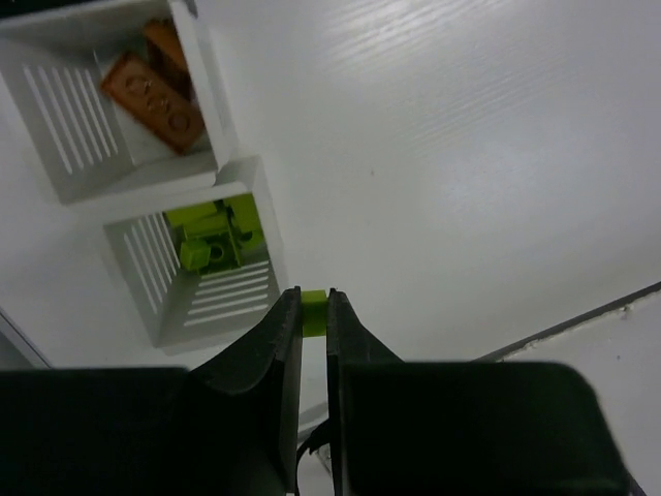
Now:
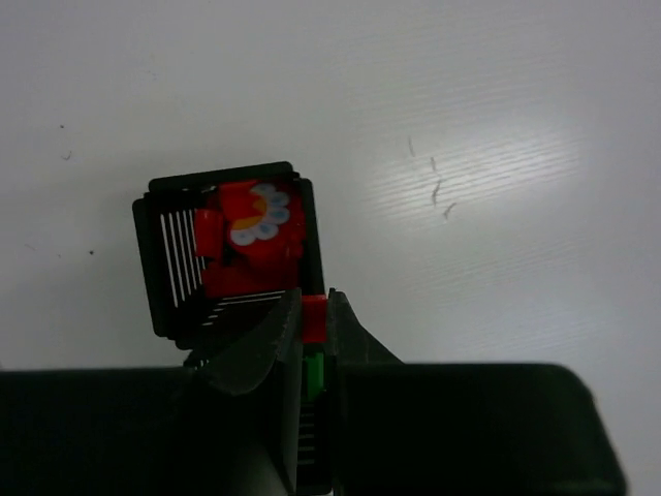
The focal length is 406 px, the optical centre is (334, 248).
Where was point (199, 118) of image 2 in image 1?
out of view
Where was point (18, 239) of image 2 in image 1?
out of view
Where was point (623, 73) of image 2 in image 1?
out of view
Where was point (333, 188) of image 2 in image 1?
out of view
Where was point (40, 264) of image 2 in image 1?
out of view
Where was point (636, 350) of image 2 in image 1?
out of view
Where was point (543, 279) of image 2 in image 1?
out of view
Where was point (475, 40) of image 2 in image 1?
out of view
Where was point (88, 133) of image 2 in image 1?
out of view
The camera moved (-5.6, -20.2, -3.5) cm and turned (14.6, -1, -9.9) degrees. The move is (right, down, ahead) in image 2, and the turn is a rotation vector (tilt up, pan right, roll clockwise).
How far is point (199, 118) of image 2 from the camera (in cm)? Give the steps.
Same point in image 1: out of view, so can't triangulate
Depth: about 28.4 cm
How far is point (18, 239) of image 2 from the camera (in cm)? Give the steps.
Same point in image 1: out of view, so can't triangulate
Depth: about 28.8 cm
